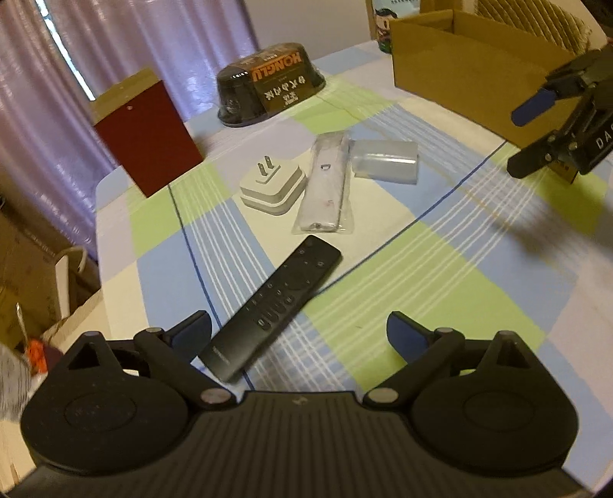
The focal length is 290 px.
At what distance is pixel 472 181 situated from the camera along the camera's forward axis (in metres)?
0.277

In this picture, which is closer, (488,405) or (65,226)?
(488,405)

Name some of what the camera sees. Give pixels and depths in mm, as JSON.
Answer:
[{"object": "black remote", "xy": [273, 306], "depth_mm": 232}, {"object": "plug adapter", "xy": [273, 186], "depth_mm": 295}, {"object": "counter", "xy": [402, 290], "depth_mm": 230}]

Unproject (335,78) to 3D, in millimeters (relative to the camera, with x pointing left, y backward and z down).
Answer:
(-68, -477, -317)

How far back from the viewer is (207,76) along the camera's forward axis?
1.151 m

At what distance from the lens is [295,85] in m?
0.426

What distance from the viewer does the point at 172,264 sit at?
298mm

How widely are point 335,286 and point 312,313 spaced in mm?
32

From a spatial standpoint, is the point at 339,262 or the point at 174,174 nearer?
the point at 339,262

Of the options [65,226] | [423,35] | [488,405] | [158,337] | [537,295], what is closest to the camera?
[488,405]

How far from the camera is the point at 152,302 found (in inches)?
10.79

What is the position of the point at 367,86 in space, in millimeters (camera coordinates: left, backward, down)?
(-118, -435, -276)

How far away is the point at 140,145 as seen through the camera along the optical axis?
0.322 meters

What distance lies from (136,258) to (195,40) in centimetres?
120.0

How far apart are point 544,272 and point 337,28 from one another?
85.0cm

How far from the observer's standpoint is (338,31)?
0.693 m

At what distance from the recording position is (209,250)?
0.980 feet

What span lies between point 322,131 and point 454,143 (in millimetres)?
182
